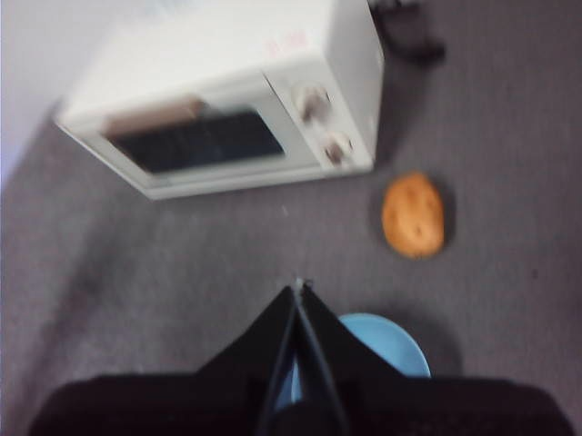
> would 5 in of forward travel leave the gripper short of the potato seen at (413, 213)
Yes.
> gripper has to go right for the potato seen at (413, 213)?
Yes.
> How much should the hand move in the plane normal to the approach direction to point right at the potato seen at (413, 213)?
Right 4.5 in / down 2.9 in.
